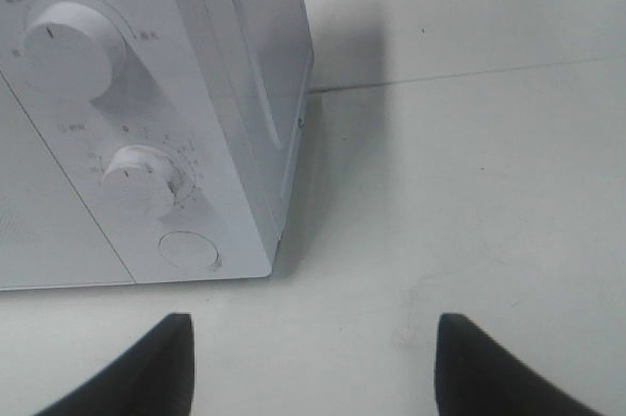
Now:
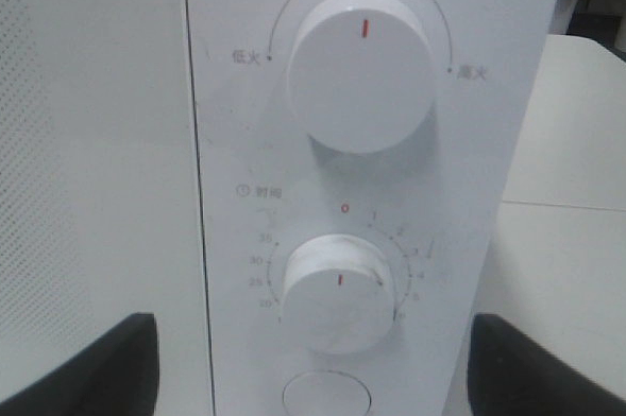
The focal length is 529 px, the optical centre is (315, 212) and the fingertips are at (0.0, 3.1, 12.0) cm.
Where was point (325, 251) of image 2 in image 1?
[119, 158]
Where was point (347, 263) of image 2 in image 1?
[127, 163]
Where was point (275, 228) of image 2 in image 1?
[93, 148]
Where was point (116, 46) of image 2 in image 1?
out of view
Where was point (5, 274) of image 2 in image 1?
out of view
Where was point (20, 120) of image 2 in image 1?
out of view
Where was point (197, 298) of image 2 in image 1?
[75, 199]
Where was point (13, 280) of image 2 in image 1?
out of view
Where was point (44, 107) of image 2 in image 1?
out of view
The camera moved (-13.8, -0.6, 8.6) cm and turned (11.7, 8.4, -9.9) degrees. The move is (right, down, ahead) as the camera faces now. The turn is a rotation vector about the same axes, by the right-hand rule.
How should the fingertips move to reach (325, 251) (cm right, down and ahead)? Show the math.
In image 1: (119, 158)
Lens distortion: small
Corrected for the turn = (119, 158) rotated by (-11.7, -8.4, 9.9) degrees = (31, 224)
Disparity in x = 31 − 325 = -294 px
Pixels from centre = 31 − 315 = -284 px
Depth = (focal length × move right − pixels from centre × move ahead) / disparity = (529 × (-13.8) − (-284) × 8.6) / (-294) = (-7300.2 − (-2442.4)) / (-294) = -4857.8 / (-294) = 16.5 cm
Right of the camera = (x − centre x) × depth / focal length = (325 − 315) × 16.5 / 529 = 0.3 cm
Down from the camera = (y − centre y) × depth / focal length = (251 − 212) × 16.5 / 529 = 1.2 cm
Offset = (right, down, depth) − fingertips = (0.3, 1.2, 16.5) − (0.0, 3.1, 12.0) = (0.3, -1.9, 4.5) cm
Would the fingertips close on that exact spot? no
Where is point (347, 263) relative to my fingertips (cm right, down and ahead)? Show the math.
In image 1: (127, 163)
Lens distortion: small
Corrected for the turn = (127, 163) rotated by (-11.7, -8.4, 9.9) degrees = (38, 231)
Disparity in x = 38 − 347 = -309 px
Pixels from centre = 38 − 315 = -277 px
Depth = (focal length × move right − pixels from centre × move ahead) / disparity = (529 × (-13.8) − (-277) × 8.6) / (-309) = (-7300.2 − (-2382.2)) / (-309) = -4918 / (-309) = 15.9 cm
Right of the camera = (x − centre x) × depth / focal length = (347 − 315) × 15.9 / 529 = 1.0 cm
Down from the camera = (y − centre y) × depth / focal length = (263 − 212) × 15.9 / 529 = 1.5 cm
Offset = (right, down, depth) − fingertips = (1.0, 1.5, 15.9) − (0.0, 3.1, 12.0) = (1.0, -1.6, 3.9) cm
Would the fingertips close on that exact spot? no
